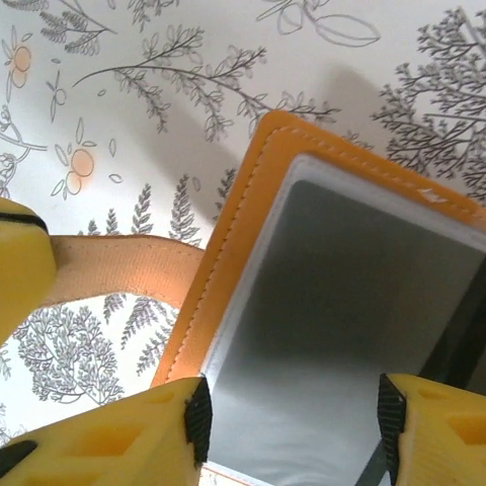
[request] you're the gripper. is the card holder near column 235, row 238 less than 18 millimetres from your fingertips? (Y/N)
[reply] N
